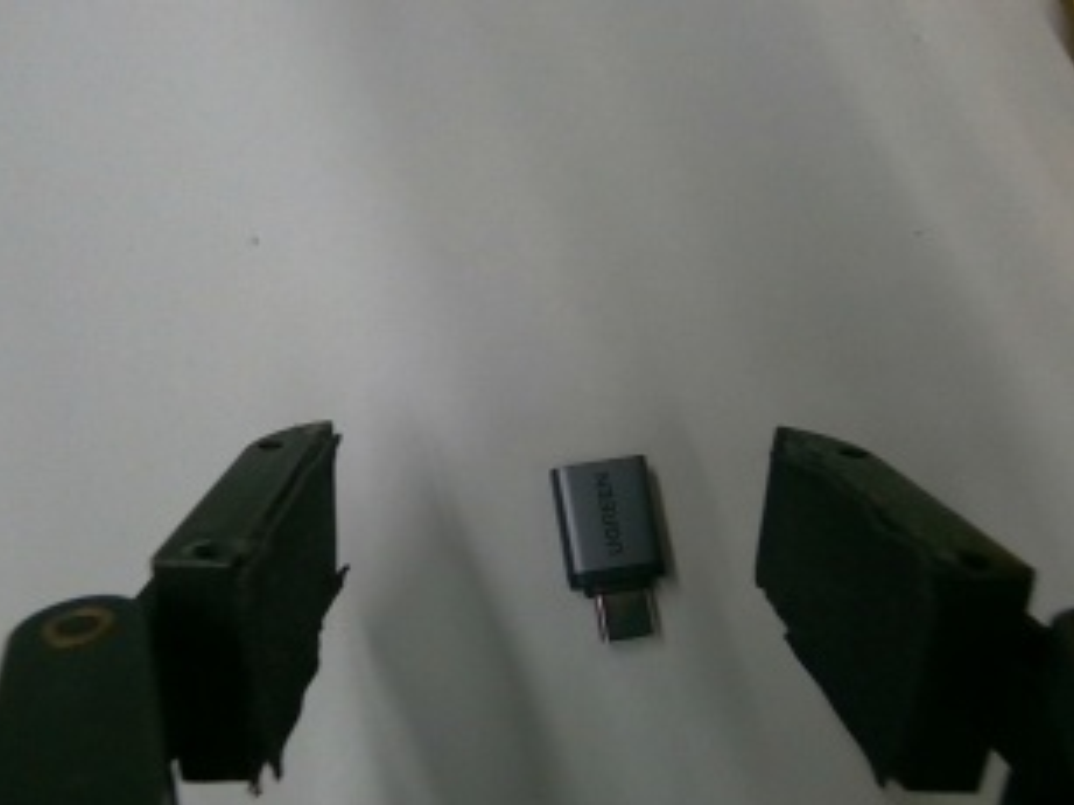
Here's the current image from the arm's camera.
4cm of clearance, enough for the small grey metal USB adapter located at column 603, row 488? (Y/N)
Y
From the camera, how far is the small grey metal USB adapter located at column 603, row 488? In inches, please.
5in
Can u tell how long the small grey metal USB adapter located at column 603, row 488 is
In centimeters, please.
3cm
